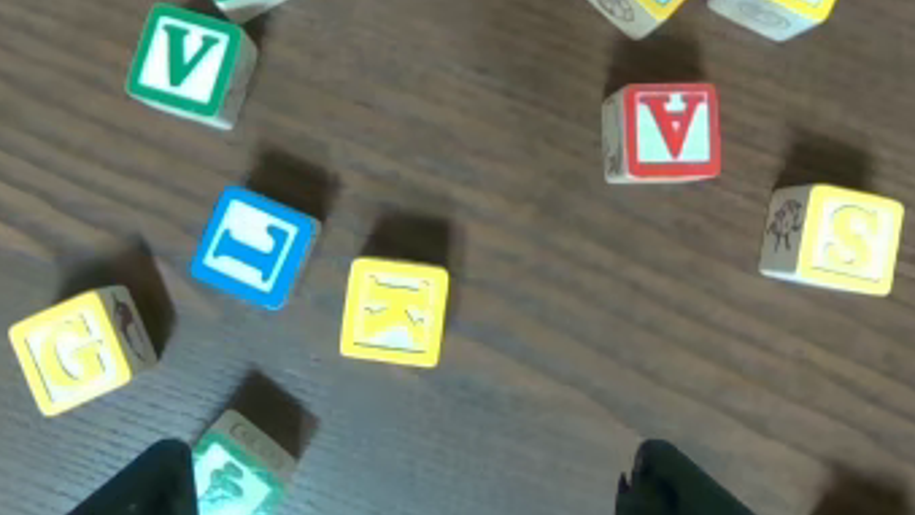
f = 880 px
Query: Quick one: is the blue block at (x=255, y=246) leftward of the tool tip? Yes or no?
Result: Yes.
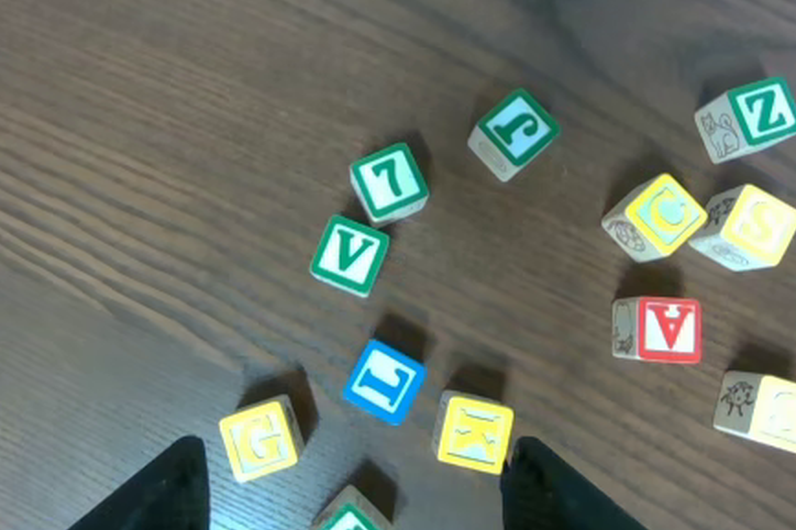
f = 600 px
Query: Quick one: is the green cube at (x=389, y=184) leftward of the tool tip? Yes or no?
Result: No.
